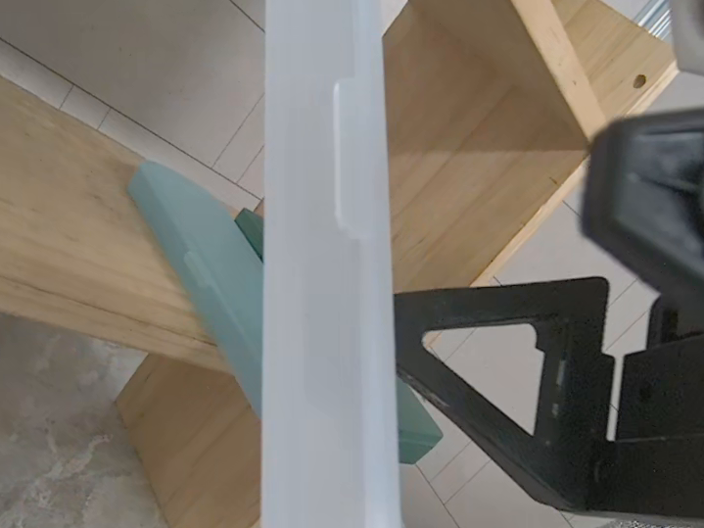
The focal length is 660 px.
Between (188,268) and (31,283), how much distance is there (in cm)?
10.6

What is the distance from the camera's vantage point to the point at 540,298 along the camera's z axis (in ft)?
0.70

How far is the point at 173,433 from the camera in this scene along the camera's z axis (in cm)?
53.6

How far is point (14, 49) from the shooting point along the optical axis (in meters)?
0.53

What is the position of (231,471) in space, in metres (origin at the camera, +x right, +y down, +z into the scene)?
(-0.094, 0.153, 0.491)

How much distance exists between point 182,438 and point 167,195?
224mm

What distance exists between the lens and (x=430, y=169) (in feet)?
1.53

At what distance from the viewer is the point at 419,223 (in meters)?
0.46

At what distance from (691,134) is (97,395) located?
22.31 inches

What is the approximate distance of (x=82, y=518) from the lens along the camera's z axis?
0.45 metres

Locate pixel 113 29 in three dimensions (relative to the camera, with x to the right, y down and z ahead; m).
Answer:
(-0.192, -0.169, 0.560)

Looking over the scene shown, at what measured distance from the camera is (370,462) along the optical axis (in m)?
0.10

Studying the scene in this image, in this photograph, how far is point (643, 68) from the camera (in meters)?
0.40

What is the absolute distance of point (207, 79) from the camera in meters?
0.63

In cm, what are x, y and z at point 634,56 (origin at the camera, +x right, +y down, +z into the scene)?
(16.5, -10.9, 40.9)
